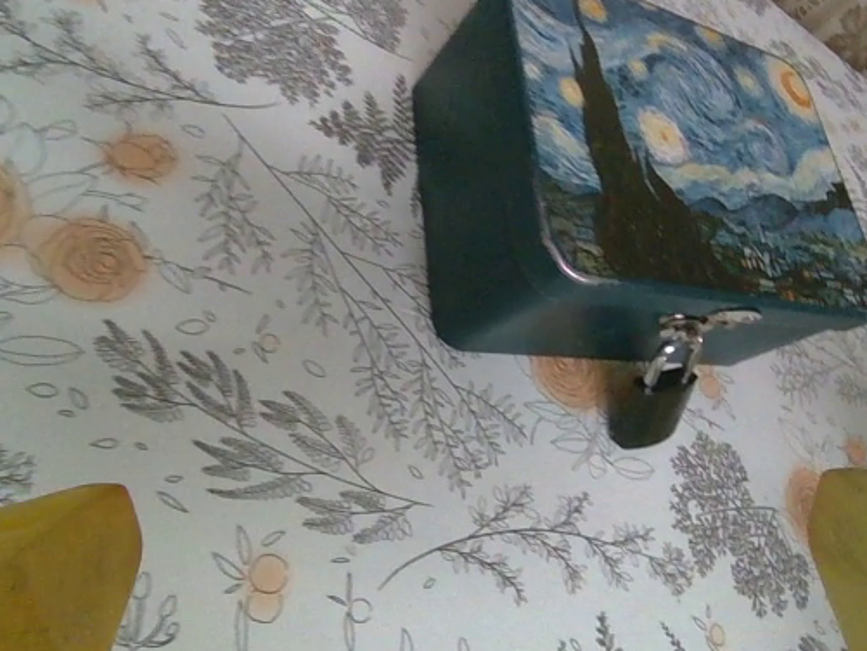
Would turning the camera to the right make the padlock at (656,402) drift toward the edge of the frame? no
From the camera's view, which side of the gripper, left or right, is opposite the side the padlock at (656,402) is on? left
